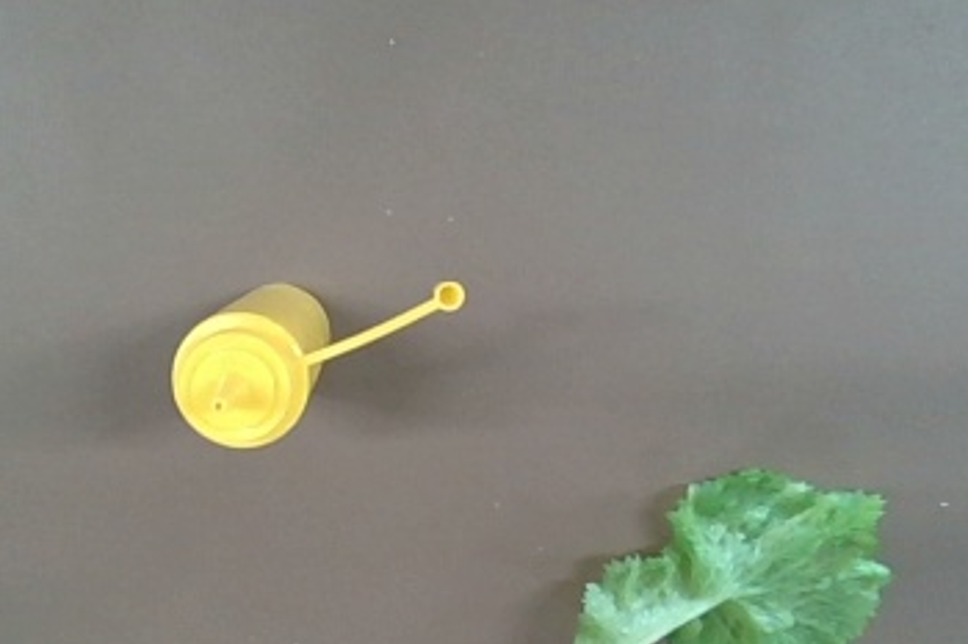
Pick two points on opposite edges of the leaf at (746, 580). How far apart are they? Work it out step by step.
Real size ≈ 14.5 cm
Edges: (590, 584), (889, 577)
Size in pixels = √((889 − 590)² + (584 − 577)²) = 299 px
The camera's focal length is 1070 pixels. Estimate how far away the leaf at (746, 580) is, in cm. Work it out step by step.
Distance from the camera = focal length × real size ÷ size in pixels = 1070 × 14.5 ÷ 299 = 51.9 cm
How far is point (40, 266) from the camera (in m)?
0.497
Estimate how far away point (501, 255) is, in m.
0.492
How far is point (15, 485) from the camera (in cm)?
52.2
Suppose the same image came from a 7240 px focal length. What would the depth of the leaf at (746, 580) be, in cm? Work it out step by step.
Distance from the camera = focal length × real size ÷ size in pixels = 7240 × 14.5 ÷ 299 = 351.1 cm
